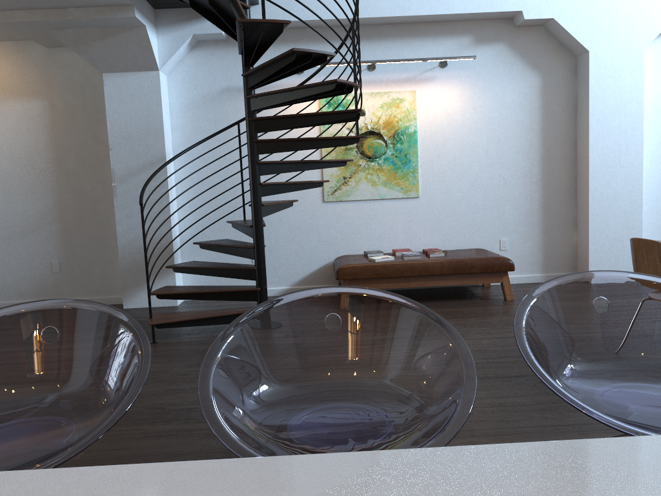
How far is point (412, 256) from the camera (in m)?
6.007
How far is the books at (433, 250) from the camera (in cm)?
637.0
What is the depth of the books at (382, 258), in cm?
597.4
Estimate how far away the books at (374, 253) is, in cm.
637.6
